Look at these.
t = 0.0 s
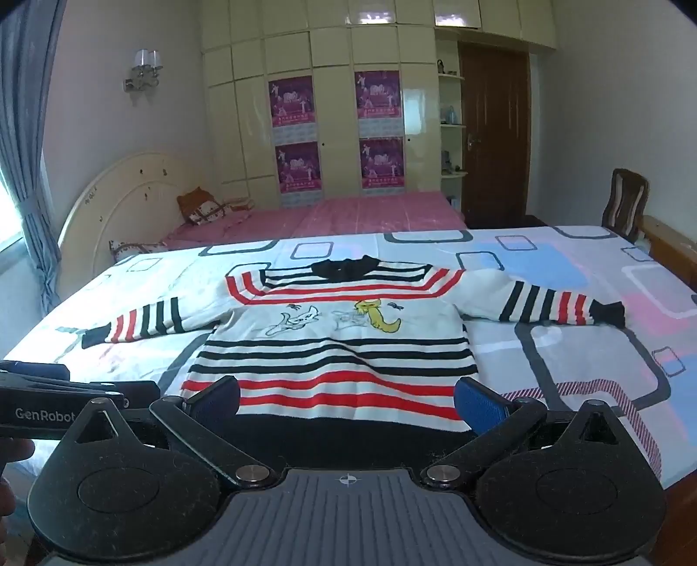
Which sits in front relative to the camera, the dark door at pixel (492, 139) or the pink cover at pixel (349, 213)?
pink cover
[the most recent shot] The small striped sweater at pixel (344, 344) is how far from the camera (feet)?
1.6
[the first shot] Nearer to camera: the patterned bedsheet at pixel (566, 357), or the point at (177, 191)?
patterned bedsheet at pixel (566, 357)
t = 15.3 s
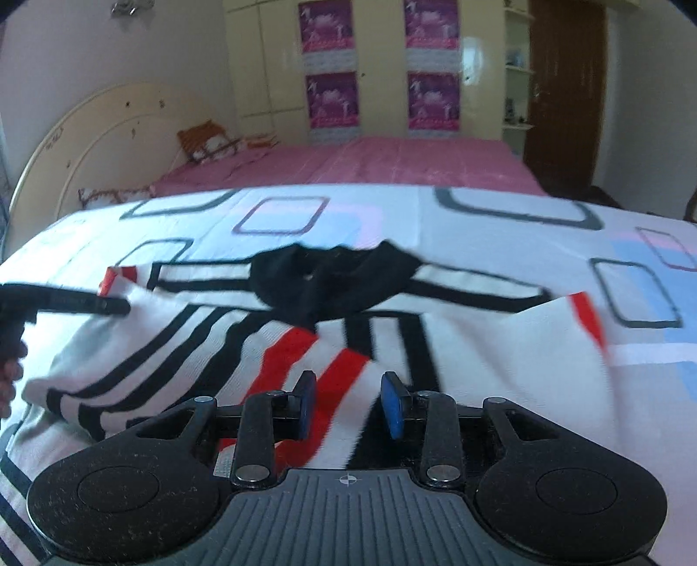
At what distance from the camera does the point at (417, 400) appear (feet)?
0.3
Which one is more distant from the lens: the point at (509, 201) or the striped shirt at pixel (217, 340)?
point at (509, 201)
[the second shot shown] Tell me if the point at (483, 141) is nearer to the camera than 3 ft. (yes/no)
No
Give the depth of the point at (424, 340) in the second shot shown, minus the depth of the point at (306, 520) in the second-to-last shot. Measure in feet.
0.5
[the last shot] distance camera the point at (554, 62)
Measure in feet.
5.7
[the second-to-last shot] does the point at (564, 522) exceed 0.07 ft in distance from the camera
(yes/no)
Yes
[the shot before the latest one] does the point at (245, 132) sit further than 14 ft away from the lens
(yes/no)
No
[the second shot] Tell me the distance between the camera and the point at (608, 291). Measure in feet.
0.8
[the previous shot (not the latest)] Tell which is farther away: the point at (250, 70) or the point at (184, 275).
point at (250, 70)
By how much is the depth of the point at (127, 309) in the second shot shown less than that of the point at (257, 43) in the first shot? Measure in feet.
6.0
